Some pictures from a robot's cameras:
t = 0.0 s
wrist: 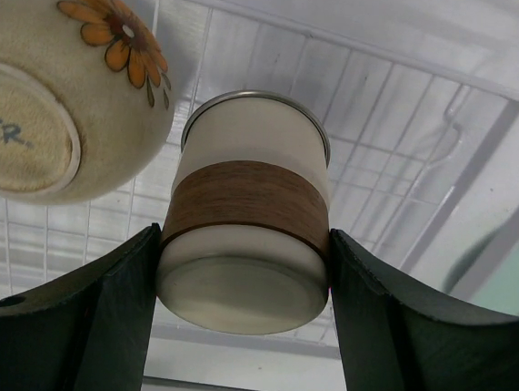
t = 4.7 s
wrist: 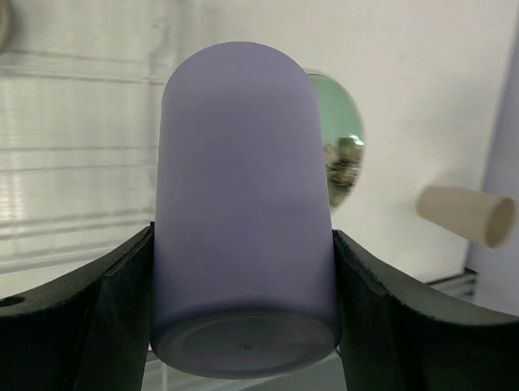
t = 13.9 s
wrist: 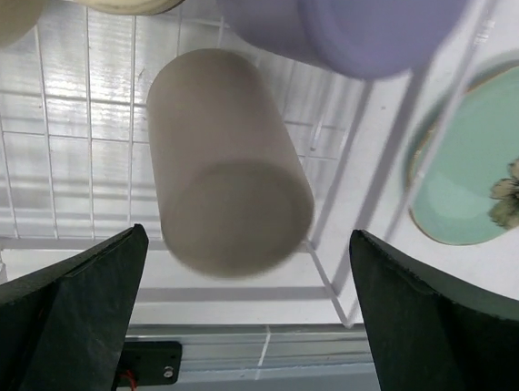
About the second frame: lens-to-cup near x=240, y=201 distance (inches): 4.3
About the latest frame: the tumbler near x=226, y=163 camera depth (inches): 4.9
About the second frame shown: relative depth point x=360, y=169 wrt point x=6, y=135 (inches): 8.8
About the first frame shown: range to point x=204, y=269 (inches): 4.5
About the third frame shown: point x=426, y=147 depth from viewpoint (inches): 13.2
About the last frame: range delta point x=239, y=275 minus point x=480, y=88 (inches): -6.6
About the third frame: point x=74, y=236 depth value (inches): 12.8
